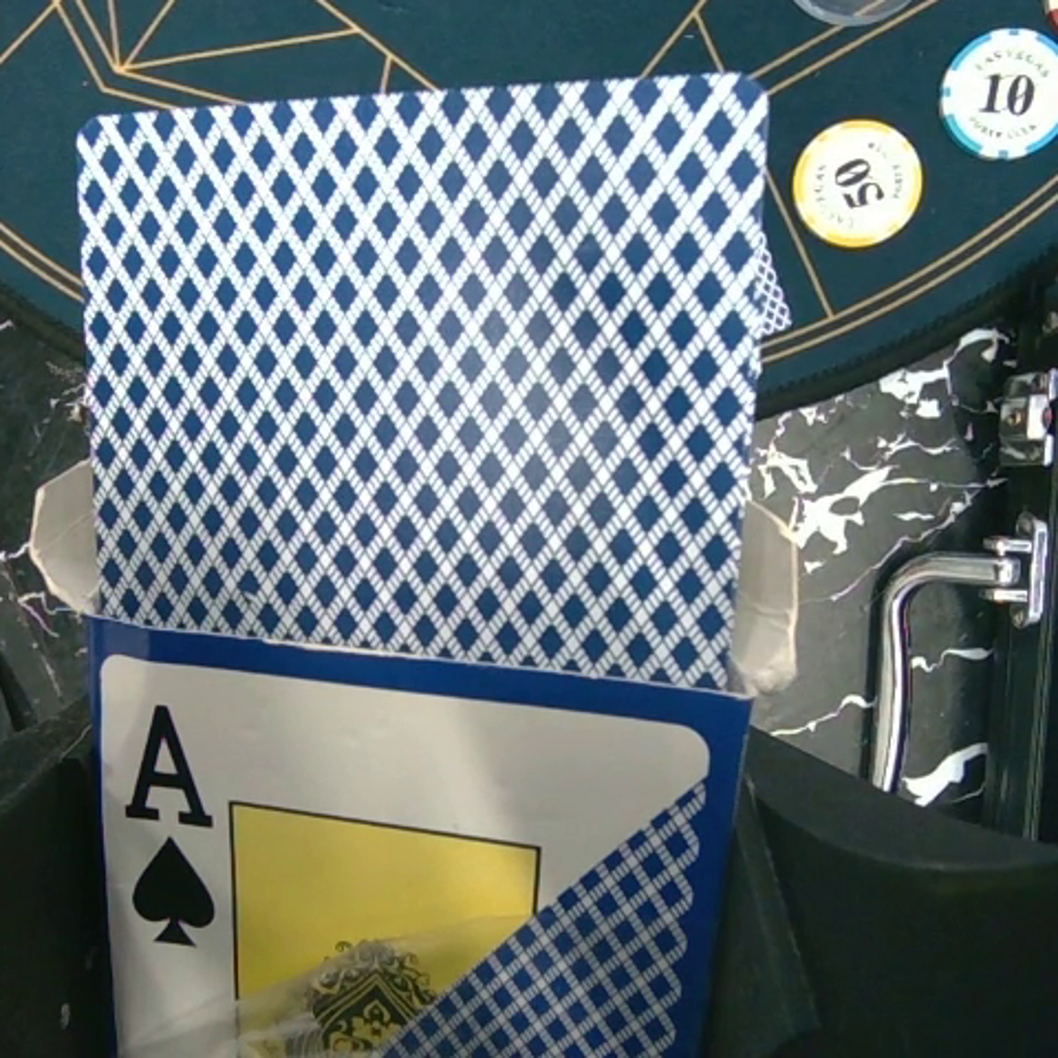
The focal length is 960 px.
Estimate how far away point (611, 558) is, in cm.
8.2
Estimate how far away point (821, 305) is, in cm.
31.0
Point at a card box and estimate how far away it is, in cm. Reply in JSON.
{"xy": [353, 750], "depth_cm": 8.9}
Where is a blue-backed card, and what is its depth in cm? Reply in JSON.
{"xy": [419, 353], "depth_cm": 8.3}
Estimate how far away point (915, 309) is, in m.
0.307
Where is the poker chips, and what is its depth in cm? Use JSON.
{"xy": [858, 181], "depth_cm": 30.6}
